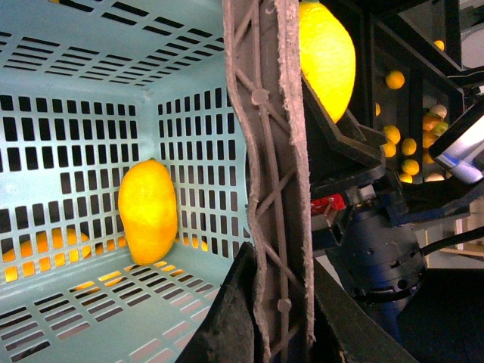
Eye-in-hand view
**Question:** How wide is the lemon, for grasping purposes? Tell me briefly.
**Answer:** The lemon: about 0.059 metres.

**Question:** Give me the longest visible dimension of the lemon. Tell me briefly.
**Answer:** Looks like 0.109 metres.

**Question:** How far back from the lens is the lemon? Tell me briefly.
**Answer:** 0.311 metres or so.

